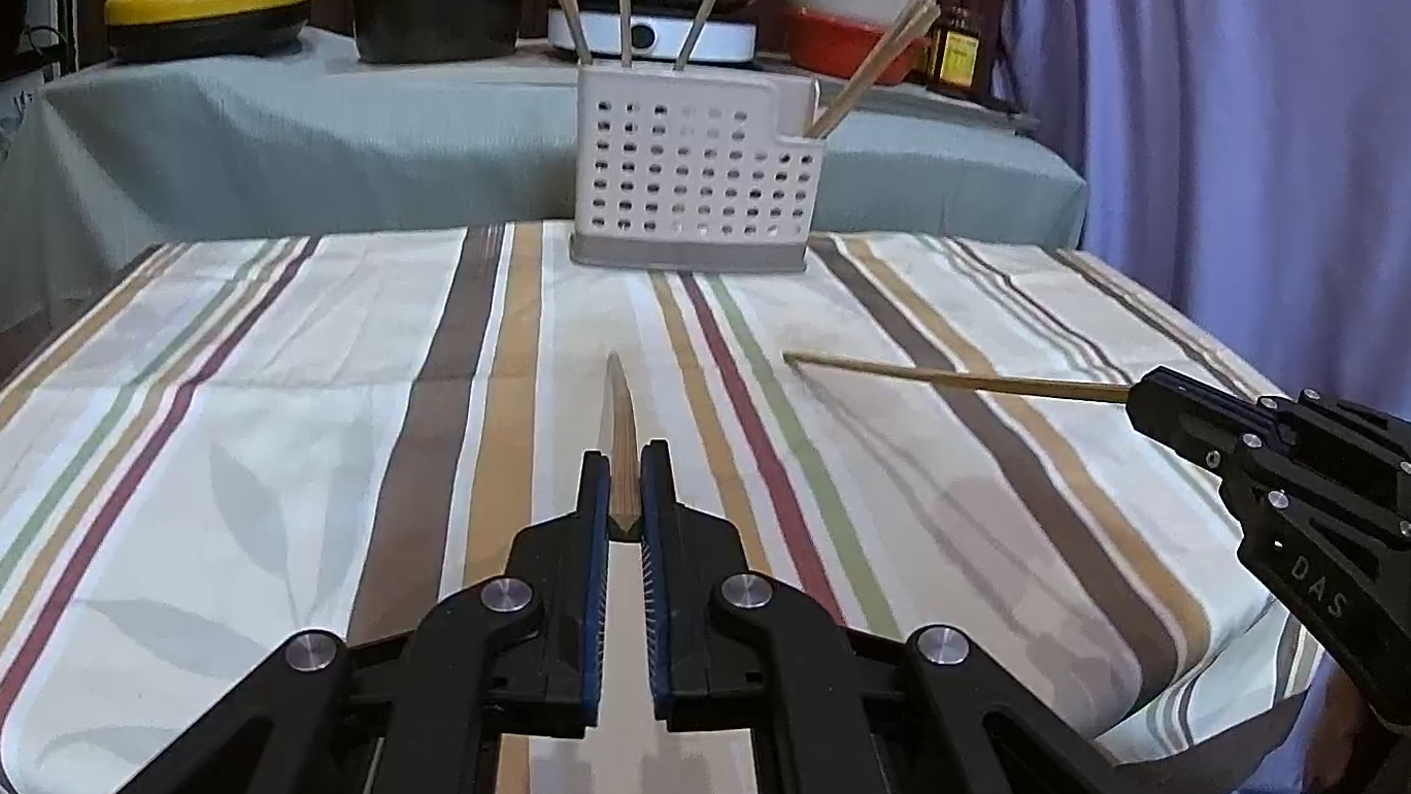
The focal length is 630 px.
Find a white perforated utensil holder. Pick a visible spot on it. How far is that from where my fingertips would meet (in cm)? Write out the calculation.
Where the fingertips would meet: at (620, 477), depth ≈ 13.1 cm
White perforated utensil holder: at (697, 170), depth ≈ 43.8 cm
Forward = object depth - fingertip depth = 43.8 - 13.1 = 30.7 cm
Right of the fingertips ≈ 5.4 cm
Down from the fingertips ≈ -13.5 cm
Total distance = √(forward² + right² + down²) = √(30.7² + 5.4² + (-13.5)²) = 34.0 cm
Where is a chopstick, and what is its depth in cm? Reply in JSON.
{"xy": [920, 12], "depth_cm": 35.4}
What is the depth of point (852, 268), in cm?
50.3
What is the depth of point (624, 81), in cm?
40.9
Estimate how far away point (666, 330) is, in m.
0.388
